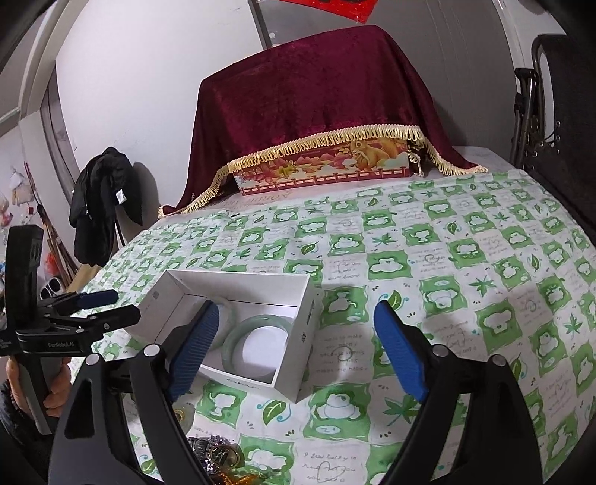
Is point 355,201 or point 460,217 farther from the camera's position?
point 355,201

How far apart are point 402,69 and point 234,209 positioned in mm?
435

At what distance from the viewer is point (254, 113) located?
1.328 feet

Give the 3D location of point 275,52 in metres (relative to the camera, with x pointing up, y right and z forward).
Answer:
(0.362, -0.040, 0.319)

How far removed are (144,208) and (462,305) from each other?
1314mm

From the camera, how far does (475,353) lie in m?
0.118

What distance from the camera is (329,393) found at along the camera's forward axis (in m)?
0.137

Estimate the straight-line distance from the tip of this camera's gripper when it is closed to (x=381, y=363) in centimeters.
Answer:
8.1

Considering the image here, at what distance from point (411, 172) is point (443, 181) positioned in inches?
3.33

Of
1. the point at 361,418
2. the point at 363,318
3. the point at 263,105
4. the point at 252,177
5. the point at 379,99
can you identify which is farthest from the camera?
the point at 252,177

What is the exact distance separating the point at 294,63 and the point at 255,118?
14.0cm

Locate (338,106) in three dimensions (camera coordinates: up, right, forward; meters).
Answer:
(0.250, 0.077, 0.358)

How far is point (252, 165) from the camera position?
0.469 meters

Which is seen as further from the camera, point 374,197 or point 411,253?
point 374,197

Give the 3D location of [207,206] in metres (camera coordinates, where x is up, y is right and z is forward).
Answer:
(0.098, -0.234, 0.568)

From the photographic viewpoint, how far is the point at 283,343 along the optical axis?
0.601ft

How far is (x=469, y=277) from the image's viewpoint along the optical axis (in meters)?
0.175

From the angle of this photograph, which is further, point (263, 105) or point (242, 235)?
point (263, 105)

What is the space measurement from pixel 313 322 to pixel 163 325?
184 mm

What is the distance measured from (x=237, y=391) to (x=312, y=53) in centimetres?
49.2

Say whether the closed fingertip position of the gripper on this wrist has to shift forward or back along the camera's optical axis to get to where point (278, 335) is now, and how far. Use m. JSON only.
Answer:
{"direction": "forward", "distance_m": 0.061}

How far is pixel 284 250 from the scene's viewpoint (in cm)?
28.5

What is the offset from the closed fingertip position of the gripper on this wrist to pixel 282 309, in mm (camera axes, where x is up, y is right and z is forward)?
(-26, -14, 83)

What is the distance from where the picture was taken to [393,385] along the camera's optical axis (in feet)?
0.415

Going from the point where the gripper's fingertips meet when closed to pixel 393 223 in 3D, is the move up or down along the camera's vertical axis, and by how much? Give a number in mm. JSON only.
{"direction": "up", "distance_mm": 63}

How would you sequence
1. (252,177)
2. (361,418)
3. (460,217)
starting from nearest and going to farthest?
1. (361,418)
2. (460,217)
3. (252,177)

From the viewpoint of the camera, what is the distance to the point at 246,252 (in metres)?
0.310
